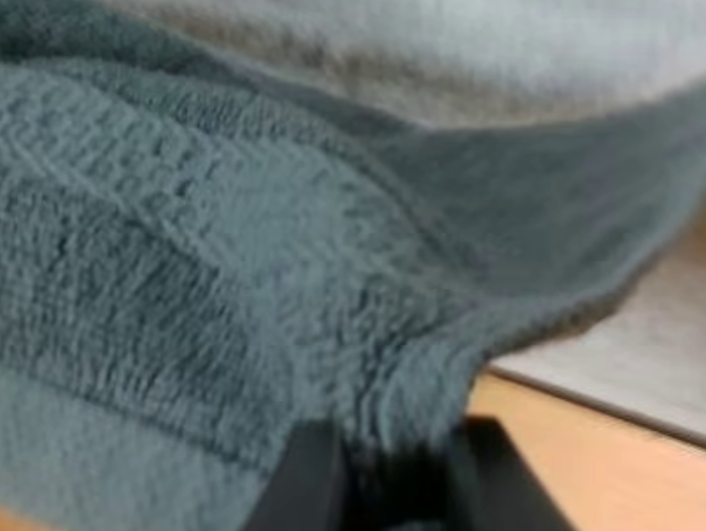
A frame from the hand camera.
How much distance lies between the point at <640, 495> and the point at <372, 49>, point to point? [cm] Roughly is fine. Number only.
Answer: 18
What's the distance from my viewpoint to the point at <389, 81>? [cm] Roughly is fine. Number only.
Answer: 39
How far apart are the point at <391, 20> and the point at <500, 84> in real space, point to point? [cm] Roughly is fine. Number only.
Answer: 5
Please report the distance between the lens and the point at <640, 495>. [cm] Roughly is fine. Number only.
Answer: 36
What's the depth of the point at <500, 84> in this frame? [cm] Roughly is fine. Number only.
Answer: 37
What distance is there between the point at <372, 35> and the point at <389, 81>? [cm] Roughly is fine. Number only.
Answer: 2
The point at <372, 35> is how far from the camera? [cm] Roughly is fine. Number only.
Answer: 39
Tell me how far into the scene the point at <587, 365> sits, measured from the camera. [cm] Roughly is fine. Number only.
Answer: 37
